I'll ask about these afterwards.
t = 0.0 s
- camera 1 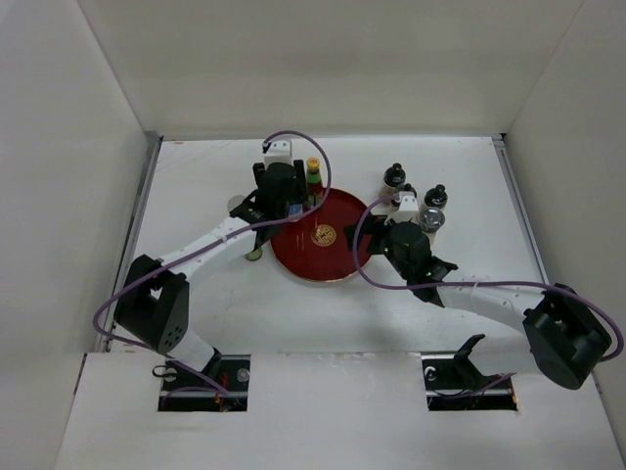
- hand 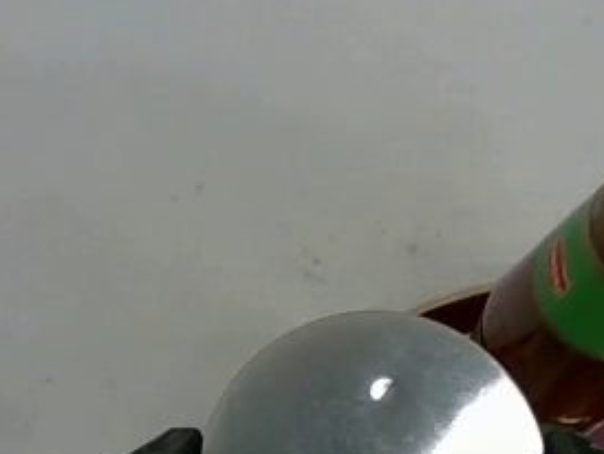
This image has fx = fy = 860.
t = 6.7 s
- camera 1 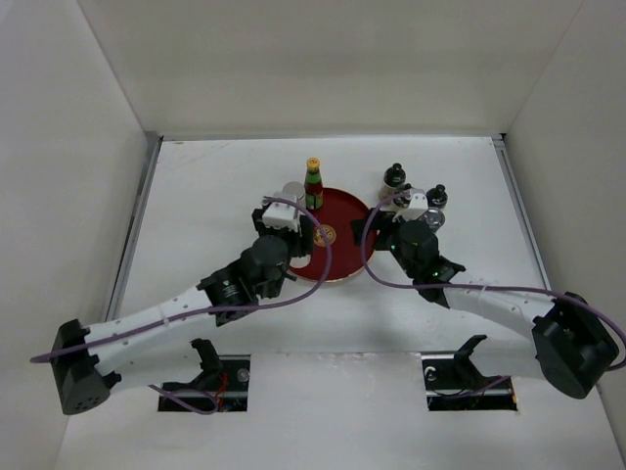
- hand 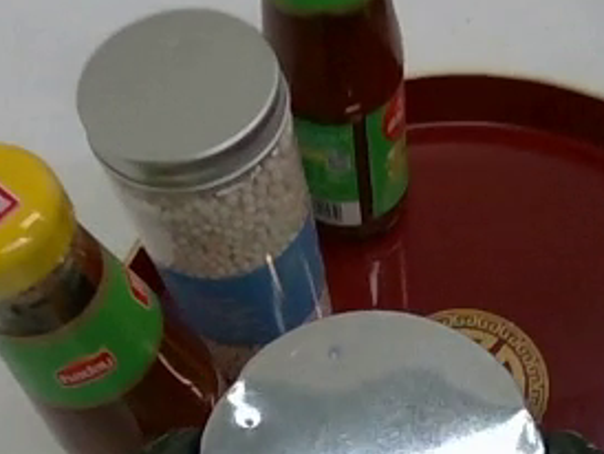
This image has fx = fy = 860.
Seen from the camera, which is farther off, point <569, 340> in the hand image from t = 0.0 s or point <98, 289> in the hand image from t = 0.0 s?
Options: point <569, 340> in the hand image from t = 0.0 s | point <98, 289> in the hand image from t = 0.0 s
point <98, 289> in the hand image from t = 0.0 s

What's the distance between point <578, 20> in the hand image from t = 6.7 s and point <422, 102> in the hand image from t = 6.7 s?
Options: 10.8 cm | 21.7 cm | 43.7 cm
10.8 cm

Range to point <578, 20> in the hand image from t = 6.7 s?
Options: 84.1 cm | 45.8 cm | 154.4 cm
45.8 cm

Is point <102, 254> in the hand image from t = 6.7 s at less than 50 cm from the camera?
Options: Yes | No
Yes

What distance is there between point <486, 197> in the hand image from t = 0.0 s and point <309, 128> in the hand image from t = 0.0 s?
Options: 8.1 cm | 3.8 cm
8.1 cm

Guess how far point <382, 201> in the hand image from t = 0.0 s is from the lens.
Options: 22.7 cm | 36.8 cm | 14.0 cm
36.8 cm

